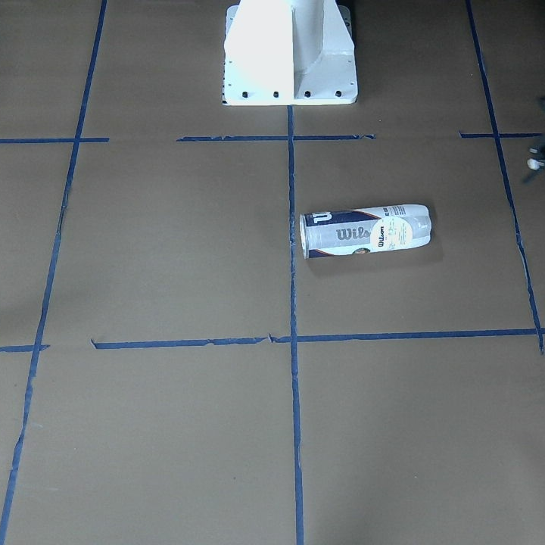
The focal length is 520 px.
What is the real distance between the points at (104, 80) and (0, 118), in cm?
20.2
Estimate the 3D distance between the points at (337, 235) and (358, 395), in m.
0.255
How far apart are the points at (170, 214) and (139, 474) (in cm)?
42.8
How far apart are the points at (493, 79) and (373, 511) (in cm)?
85.6
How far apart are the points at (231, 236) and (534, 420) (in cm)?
57.3
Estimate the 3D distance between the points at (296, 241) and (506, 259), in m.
0.368
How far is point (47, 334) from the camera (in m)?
0.817
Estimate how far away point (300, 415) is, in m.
0.785
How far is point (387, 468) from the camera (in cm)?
76.0
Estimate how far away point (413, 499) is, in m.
0.745
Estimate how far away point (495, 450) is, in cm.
77.7
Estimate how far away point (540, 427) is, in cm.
79.2
